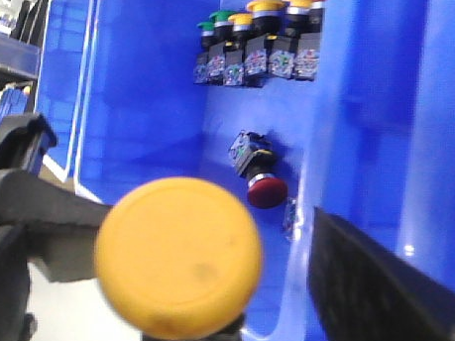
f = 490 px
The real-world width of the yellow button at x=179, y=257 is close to 3.9 centimeters.
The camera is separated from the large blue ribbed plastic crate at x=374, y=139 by 20.1 centimeters.
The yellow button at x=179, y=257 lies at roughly 11.4 centimeters from the camera.
